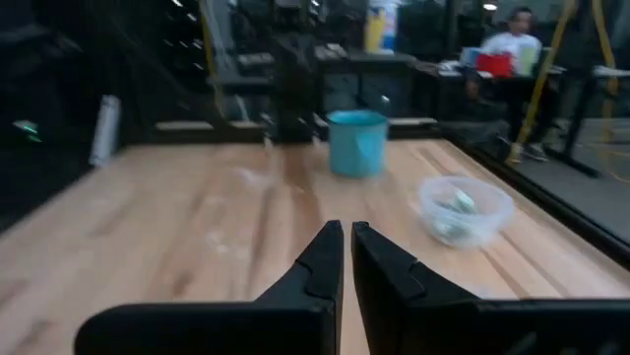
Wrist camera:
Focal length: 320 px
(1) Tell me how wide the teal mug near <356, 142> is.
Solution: The teal mug near <356, 142>: about 3.7 in.
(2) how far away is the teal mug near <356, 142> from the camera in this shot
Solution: 20.4 in from the camera.
